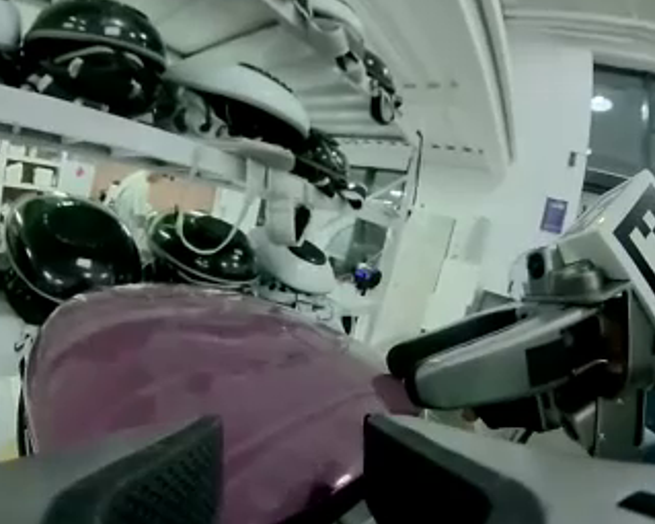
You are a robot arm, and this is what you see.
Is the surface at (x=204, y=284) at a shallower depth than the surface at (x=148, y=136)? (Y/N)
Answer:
N
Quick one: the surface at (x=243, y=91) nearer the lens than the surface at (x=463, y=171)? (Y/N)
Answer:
Y
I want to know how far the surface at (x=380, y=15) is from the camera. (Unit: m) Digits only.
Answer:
1.86
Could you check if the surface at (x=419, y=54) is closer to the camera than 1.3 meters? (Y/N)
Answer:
N
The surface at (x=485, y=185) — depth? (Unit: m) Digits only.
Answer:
4.10
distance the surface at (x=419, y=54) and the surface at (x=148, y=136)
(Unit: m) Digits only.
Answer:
2.55
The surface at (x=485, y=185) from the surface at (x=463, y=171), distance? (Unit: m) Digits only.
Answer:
0.39
